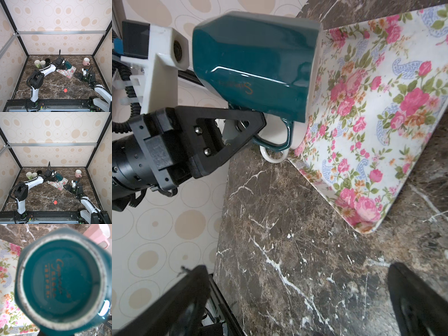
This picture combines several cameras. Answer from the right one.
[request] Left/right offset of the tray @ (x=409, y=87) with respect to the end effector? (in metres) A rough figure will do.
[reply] 0.12 right
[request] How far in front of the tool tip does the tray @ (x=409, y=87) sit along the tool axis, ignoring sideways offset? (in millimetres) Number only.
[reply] 145
